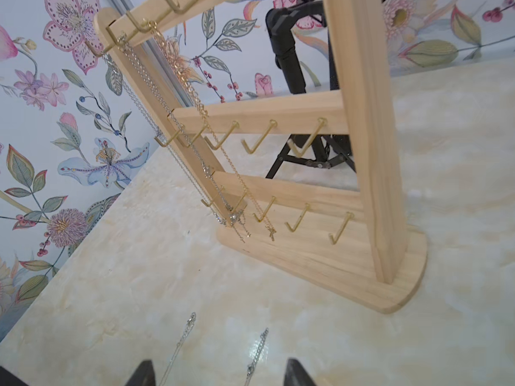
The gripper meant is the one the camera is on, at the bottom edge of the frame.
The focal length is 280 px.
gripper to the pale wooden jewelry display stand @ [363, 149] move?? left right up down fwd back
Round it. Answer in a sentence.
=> To bring the fingertips to the pale wooden jewelry display stand @ [363, 149], the gripper must move 3 inches to the right, 2 inches up and 4 inches forward.
